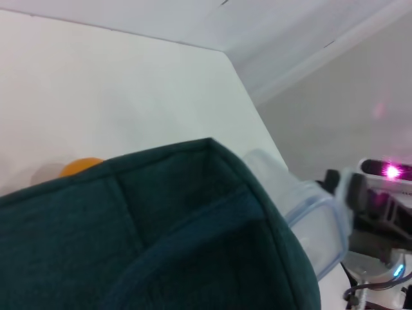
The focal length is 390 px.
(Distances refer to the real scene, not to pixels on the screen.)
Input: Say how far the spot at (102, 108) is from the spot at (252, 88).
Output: approx. 868 mm
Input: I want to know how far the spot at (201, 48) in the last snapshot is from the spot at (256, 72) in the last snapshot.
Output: approx. 367 mm
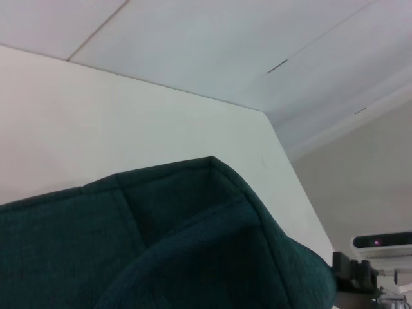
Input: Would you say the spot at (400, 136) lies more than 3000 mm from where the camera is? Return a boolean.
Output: false
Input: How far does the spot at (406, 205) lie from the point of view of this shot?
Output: approx. 1448 mm
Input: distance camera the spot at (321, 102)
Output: approx. 1010 mm
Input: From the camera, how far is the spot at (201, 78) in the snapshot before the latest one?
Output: approx. 723 mm
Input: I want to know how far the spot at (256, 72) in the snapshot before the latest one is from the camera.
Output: approx. 1103 mm
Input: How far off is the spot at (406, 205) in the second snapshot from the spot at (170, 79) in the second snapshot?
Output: approx. 1191 mm
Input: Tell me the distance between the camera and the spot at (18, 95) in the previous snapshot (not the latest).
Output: approx. 388 mm
